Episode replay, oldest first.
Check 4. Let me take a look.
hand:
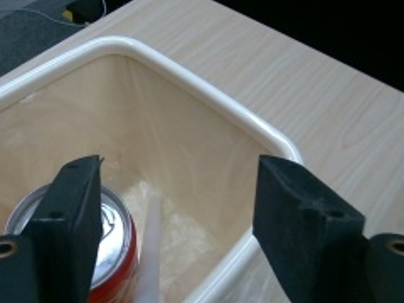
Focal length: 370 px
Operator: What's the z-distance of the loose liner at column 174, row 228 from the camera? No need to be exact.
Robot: The distance between the lens and the loose liner at column 174, row 228 is 31 centimetres.
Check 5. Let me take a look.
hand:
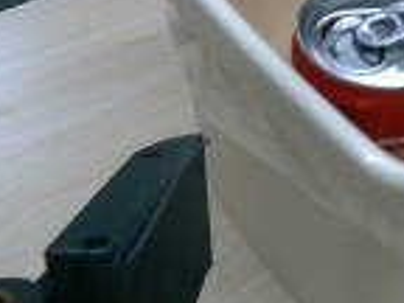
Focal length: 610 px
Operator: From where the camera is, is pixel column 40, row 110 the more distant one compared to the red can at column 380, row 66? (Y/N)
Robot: Y
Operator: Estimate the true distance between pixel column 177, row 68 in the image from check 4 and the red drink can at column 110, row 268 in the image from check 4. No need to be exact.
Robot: The straight-line distance between pixel column 177, row 68 in the image from check 4 and the red drink can at column 110, row 268 in the image from check 4 is 13 centimetres.
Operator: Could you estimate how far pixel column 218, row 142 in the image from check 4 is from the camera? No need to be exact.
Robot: From the lens, pixel column 218, row 142 in the image from check 4 is about 24 centimetres away.
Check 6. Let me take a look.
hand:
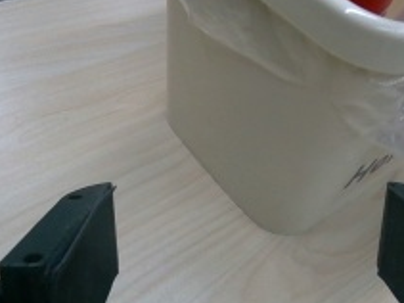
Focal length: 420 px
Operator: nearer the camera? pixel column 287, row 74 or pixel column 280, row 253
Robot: From the camera's viewpoint, the closer of pixel column 287, row 74 and pixel column 280, row 253 is pixel column 287, row 74.
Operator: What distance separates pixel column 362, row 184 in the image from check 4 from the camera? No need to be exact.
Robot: The image puts pixel column 362, row 184 in the image from check 4 at a depth of 38 centimetres.
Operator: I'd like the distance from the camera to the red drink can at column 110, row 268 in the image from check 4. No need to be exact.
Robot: The estimated depth of the red drink can at column 110, row 268 in the image from check 4 from the camera is 14 centimetres.
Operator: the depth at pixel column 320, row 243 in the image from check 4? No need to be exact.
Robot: The distance between the lens and pixel column 320, row 243 in the image from check 4 is 7 centimetres.
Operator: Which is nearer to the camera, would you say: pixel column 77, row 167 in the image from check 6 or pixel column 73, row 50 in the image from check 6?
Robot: Pixel column 77, row 167 in the image from check 6 and pixel column 73, row 50 in the image from check 6 differ in depth, and the closer of them is pixel column 77, row 167 in the image from check 6.
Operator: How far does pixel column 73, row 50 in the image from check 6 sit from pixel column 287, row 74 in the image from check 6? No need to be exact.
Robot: Measured in 3D, the distance from pixel column 287, row 74 in the image from check 6 to pixel column 73, row 50 in the image from check 6 is 23 centimetres.
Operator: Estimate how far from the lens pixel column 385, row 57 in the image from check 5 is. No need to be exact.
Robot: From the lens, pixel column 385, row 57 in the image from check 5 is about 18 centimetres away.
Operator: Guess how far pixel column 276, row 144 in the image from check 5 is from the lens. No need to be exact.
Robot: Pixel column 276, row 144 in the image from check 5 sits 20 centimetres from the camera.
